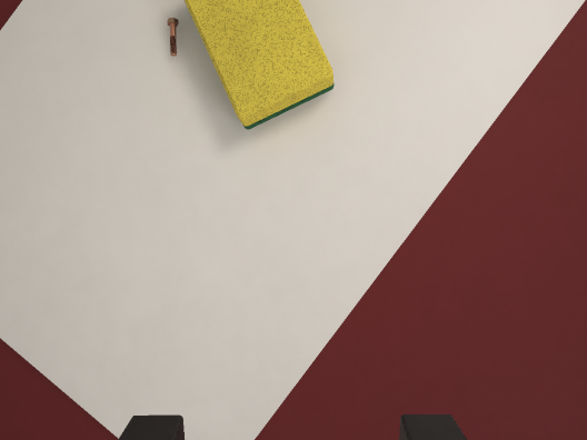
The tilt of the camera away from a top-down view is 9 deg.
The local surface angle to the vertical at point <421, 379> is 90 deg.
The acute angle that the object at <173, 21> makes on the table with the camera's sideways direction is 88 deg.
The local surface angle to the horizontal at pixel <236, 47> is 0 deg.
